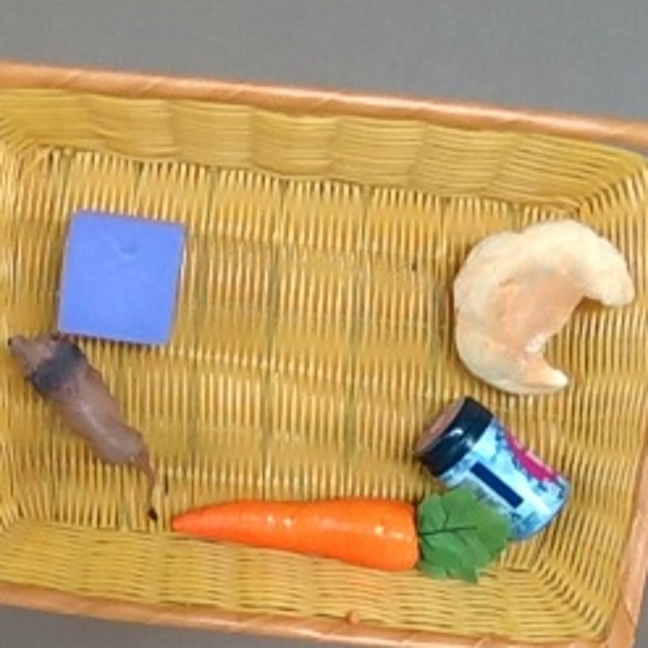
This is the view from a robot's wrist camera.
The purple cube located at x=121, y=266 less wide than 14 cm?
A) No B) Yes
B) Yes
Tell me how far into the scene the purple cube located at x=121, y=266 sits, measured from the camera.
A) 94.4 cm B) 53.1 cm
B) 53.1 cm
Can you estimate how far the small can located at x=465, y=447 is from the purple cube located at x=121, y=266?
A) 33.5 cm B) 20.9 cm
B) 20.9 cm
